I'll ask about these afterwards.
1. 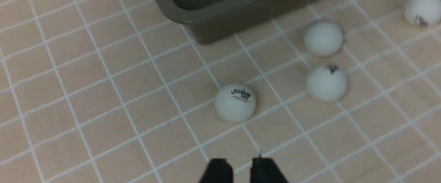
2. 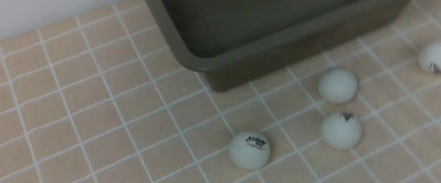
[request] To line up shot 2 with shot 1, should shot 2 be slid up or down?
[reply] up
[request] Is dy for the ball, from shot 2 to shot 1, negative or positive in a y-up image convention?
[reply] positive
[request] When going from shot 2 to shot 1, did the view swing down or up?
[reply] down
